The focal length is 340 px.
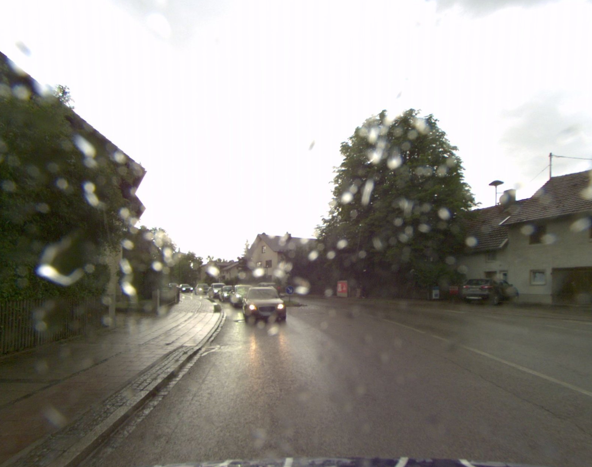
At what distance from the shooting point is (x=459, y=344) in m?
8.39

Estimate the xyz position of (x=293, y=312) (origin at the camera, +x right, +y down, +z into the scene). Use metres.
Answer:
(-0.20, 4.44, 18.45)

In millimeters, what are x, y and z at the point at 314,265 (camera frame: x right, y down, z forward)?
(2054, 3788, 38233)

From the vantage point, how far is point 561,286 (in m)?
20.3

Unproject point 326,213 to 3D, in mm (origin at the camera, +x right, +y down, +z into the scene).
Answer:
(2749, -1608, 31653)

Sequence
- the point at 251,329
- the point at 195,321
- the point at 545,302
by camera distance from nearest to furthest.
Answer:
the point at 251,329, the point at 195,321, the point at 545,302

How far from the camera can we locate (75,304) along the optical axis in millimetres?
8478

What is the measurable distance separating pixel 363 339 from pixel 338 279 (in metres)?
24.4

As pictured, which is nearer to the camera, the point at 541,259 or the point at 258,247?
the point at 541,259

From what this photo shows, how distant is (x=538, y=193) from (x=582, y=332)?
61.0 ft

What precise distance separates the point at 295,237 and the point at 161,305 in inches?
1943

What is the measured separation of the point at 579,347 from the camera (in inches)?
301

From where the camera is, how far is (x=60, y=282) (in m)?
7.92

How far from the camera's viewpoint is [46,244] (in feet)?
24.3

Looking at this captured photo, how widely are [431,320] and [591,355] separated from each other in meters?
6.67

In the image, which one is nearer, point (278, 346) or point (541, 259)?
point (278, 346)

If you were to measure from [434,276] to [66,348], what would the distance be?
826 inches

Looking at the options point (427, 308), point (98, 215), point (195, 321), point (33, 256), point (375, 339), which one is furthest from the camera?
point (427, 308)

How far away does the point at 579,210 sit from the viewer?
19.9m

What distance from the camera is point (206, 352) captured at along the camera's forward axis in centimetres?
822

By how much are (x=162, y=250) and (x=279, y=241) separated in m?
21.6

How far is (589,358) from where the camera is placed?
6.71 m

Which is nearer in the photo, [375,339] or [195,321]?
[375,339]
